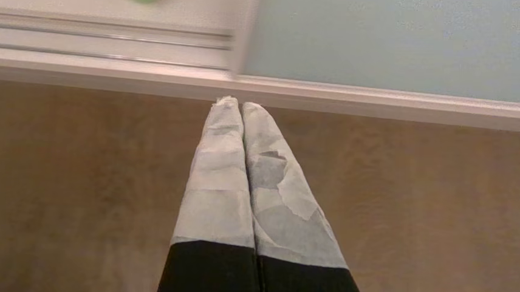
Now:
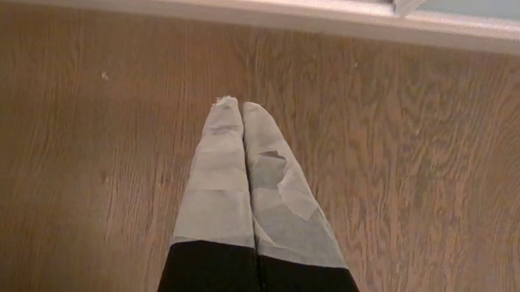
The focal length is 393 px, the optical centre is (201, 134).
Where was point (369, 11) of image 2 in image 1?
[210, 77]
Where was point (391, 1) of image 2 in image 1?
[225, 69]
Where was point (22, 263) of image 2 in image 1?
out of view
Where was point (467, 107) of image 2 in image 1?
[312, 161]
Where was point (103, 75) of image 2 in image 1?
out of view
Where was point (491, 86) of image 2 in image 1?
[333, 142]
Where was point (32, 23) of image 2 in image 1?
out of view
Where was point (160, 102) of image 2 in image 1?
[33, 156]
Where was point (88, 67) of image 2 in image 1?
out of view
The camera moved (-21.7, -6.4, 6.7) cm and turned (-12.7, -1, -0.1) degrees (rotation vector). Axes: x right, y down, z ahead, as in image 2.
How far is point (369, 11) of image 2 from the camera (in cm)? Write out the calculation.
Same point in image 1: (210, 77)
Lens distortion: small
Without the rotation = (210, 77) rotated by (12.7, 1, 0.1) degrees = (218, -17)
Parallax in x = 218 - 369 = -151 px
Pixels from centre = 218 - 201 = 17 px
Depth = (focal length * move right - pixels from centre * move ahead) / parallax = (393 * (-21.7) - 17 * 6.7) / (-151) = (-8528.1 - 113.9) / (-151) = -8642 / (-151) = 57.2 cm
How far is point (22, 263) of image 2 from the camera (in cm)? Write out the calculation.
Same point in image 1: out of view, so can't triangulate
Depth: about 57.7 cm
